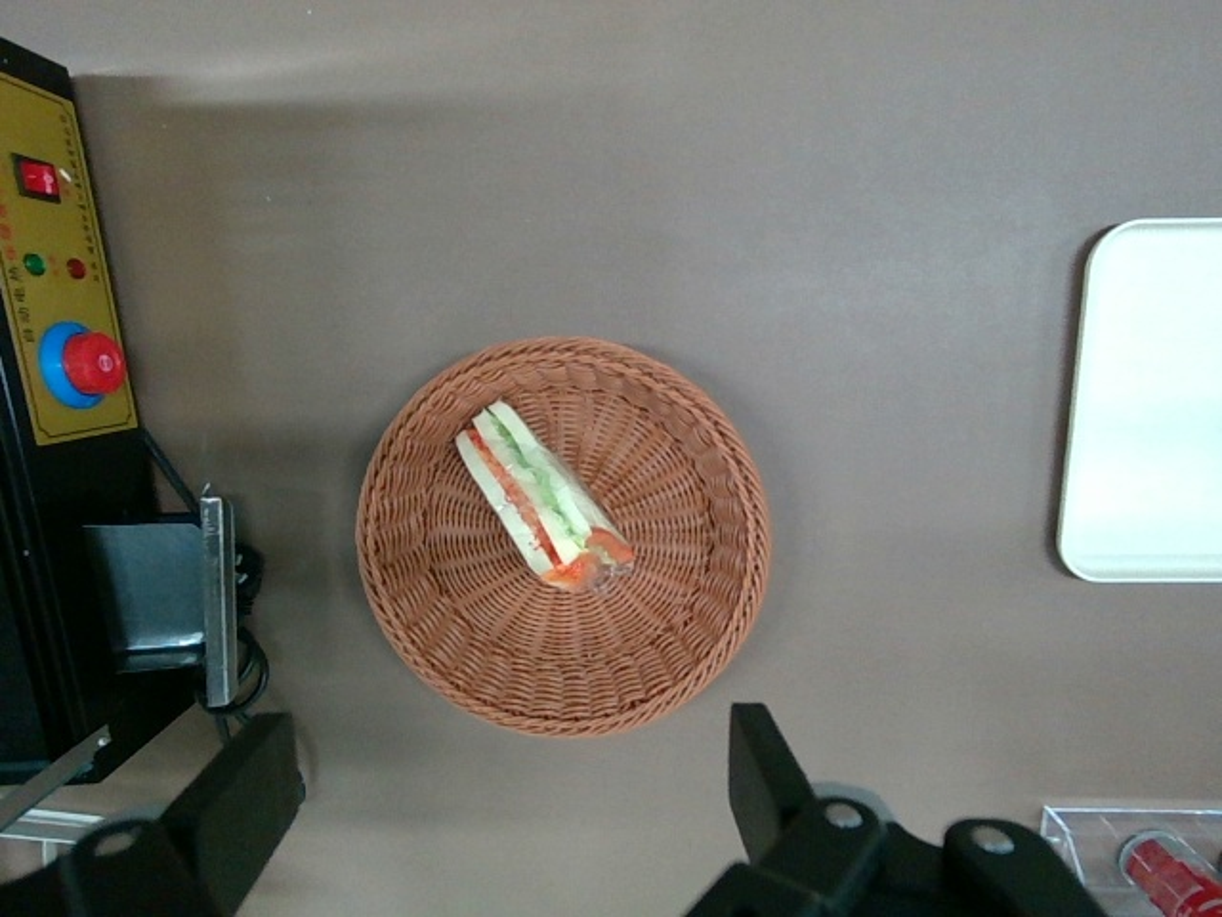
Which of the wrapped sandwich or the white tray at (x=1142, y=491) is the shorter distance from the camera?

the wrapped sandwich

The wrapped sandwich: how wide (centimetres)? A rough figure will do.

6 cm

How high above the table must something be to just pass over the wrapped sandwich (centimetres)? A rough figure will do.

14 cm

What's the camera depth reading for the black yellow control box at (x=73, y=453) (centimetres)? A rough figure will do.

50 cm

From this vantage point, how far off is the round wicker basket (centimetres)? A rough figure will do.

58 cm

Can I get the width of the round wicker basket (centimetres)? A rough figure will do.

29 cm

